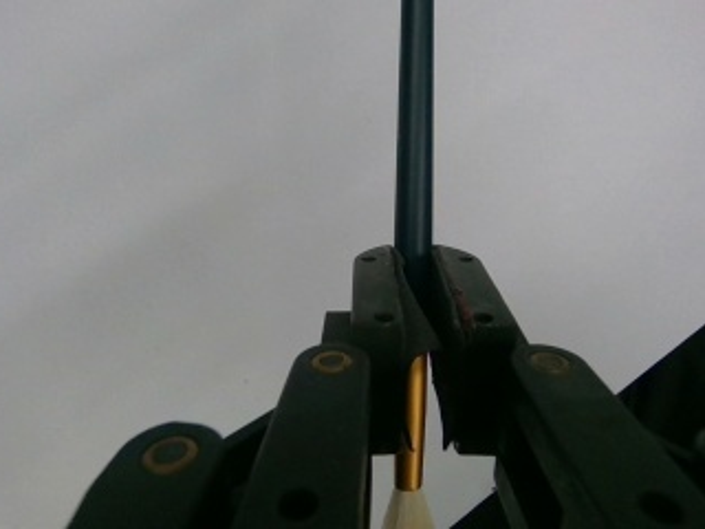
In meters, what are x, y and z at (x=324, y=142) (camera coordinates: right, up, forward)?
(-0.013, 0.057, 0.224)

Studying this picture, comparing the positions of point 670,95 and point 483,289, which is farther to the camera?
point 670,95

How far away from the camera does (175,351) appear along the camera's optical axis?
22.6cm

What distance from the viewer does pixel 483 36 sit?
0.743ft

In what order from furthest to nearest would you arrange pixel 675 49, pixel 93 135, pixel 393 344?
pixel 675 49 > pixel 93 135 > pixel 393 344

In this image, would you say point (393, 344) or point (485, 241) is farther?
point (485, 241)

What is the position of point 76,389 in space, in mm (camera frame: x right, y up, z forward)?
(-127, -57, 223)

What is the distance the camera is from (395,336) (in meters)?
0.078

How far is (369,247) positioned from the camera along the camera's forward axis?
0.230 metres

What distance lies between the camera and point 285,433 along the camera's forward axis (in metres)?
0.059

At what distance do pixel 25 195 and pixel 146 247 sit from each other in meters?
0.056

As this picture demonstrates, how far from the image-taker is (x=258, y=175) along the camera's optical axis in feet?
0.730

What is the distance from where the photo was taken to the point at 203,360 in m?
0.228

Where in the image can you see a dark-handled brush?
(415, 133)

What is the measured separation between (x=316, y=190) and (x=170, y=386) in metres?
0.115

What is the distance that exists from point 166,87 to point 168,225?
62 millimetres

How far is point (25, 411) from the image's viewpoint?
8.71 inches

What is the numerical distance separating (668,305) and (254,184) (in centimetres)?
22.1
